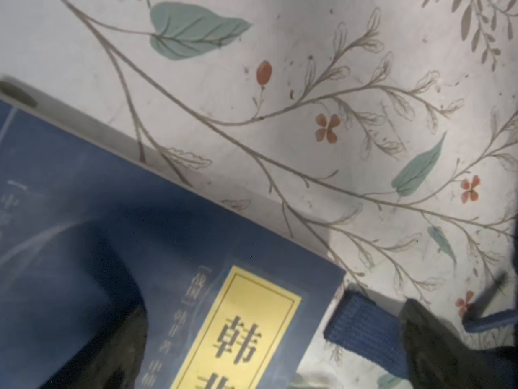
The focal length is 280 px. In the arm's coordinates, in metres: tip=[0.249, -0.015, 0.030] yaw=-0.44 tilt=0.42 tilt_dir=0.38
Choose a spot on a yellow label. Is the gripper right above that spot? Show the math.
Yellow label: at (252, 311)
Spot straight below the gripper: (259, 296)
Error right in the image: about -0.003 m
Error up in the image: about -0.006 m
Image right, in the arm's axes = (cos(yaw), sin(yaw)) = (cos(-0.44), sin(-0.44)) = (0.905, -0.426)
Image up, in the arm's axes = (-sin(yaw), cos(yaw)) = (0.426, 0.905)
Move = error right * image right + error up * image up = -0.003 * (0.905, -0.426) + (-0.006) * (0.426, 0.905) = (-0.005, -0.004) m
Goal = tip + move = (0.249, -0.015) + (-0.005, -0.004) = (0.244, -0.019) m
Distance to move = sqrt((-0.005)^2 + (-0.004)^2) = 0.006 m
Lined up (within 0.02 m)? 0.006 < 0.02, so yes
